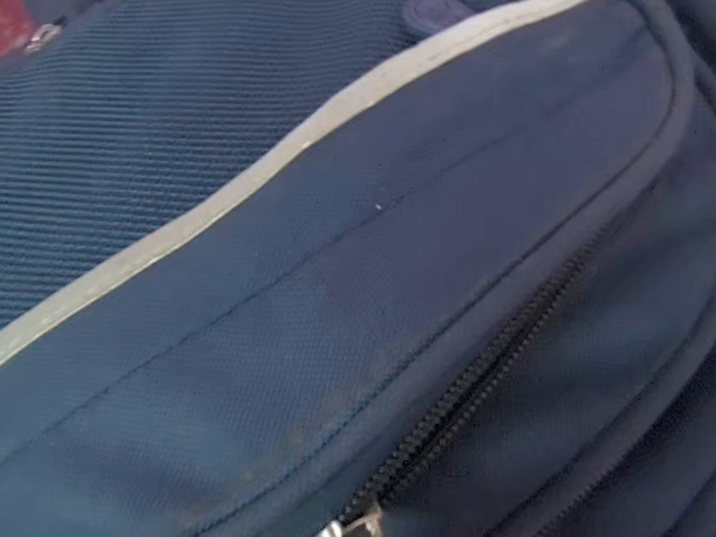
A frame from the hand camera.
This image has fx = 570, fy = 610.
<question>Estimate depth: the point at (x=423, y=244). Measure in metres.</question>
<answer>0.124</answer>
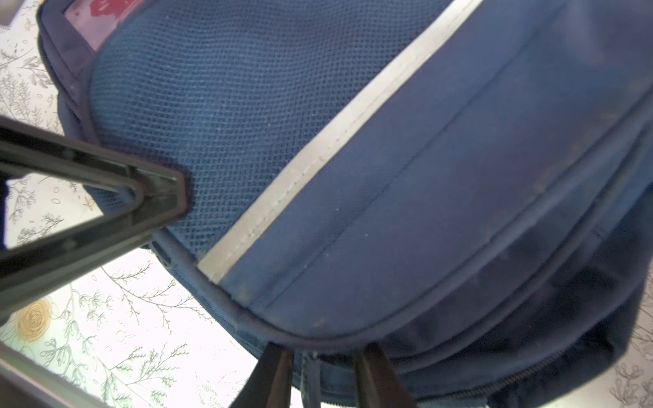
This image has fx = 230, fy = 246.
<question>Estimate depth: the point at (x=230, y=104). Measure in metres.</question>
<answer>0.087</answer>
